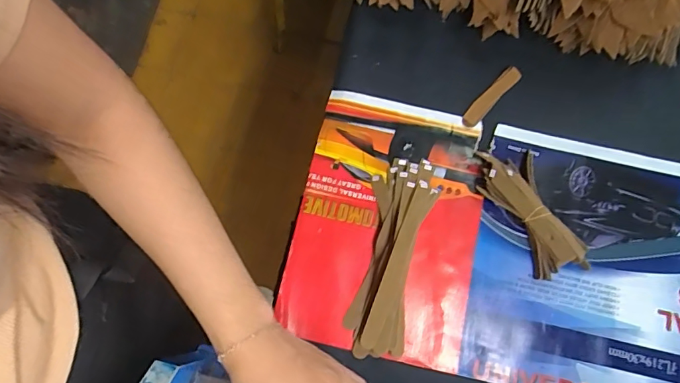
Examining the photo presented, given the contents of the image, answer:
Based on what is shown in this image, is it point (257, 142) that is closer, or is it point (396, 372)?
point (396, 372)

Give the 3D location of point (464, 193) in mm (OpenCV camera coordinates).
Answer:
(145, 3, 558)

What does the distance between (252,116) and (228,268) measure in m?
1.103

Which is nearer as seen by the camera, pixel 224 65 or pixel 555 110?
pixel 555 110

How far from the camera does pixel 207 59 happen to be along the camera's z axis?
4.660ft

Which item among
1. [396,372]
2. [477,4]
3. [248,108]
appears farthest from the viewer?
[248,108]

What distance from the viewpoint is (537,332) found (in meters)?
0.517

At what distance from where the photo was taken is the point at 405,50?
614 millimetres

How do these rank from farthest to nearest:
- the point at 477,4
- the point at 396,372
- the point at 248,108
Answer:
the point at 248,108 → the point at 477,4 → the point at 396,372

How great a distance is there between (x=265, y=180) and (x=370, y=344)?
0.995 meters

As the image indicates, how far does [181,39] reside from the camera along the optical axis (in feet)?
4.666

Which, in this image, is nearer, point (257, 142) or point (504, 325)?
point (504, 325)

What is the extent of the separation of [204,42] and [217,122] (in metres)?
0.237

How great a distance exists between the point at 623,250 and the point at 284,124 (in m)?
1.007

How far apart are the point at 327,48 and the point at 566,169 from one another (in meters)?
0.893

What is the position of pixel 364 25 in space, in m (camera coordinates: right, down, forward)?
(0.032, -0.211, 0.614)

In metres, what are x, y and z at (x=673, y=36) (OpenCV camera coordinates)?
(0.364, -0.170, 0.528)

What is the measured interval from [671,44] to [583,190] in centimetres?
18.6

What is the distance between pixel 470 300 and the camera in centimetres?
53.0

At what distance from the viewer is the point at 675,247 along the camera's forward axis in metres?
0.542

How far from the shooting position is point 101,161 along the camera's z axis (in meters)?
0.300

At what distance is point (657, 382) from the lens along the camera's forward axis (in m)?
0.506

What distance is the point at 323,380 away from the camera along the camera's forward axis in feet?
1.155
